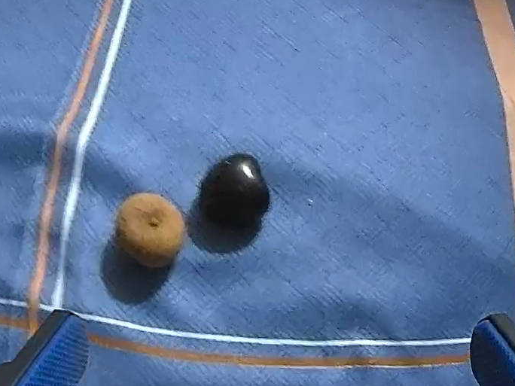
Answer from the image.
Q: Set the gripper width for the brown fruit at x=147, y=231: how wide is it?
A: 1.0 inches
